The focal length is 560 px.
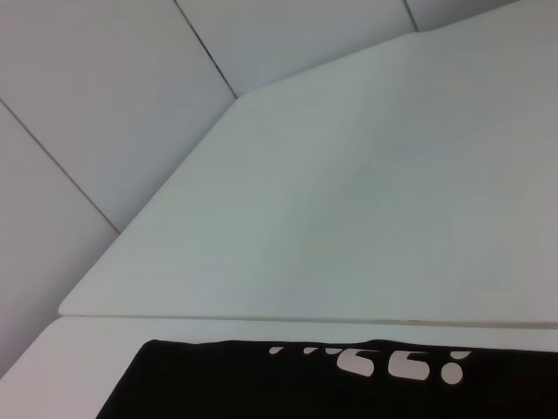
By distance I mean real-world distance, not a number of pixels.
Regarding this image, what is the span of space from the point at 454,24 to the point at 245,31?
15.30 inches

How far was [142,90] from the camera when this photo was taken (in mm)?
1031

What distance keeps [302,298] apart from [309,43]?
0.61 meters

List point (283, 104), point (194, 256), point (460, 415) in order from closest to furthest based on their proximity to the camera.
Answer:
point (460, 415)
point (194, 256)
point (283, 104)

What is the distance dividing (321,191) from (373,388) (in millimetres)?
331

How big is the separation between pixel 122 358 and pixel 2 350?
0.985ft

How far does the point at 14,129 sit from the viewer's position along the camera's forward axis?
85.8cm

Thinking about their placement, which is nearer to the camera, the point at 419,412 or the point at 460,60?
the point at 419,412

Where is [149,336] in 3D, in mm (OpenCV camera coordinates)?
(-149, 146, 645)

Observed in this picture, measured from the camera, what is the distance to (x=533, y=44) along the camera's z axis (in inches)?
26.76

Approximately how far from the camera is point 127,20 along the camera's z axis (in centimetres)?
100.7

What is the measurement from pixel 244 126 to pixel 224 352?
578 mm

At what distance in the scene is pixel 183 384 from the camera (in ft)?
1.68

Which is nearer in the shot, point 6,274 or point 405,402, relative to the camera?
point 405,402

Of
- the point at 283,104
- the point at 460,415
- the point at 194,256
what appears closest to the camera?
the point at 460,415

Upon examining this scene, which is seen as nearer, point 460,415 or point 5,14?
point 460,415

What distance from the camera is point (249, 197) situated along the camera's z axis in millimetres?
785

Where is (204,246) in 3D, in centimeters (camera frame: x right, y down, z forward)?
(-9.9, 4.9, 74.5)

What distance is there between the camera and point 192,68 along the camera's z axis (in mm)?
1112

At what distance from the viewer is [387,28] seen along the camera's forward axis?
0.93 m

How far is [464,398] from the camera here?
0.35 metres

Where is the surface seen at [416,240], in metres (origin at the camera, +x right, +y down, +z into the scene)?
(0.127, 0.028, 0.517)

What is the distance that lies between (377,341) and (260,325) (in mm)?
140
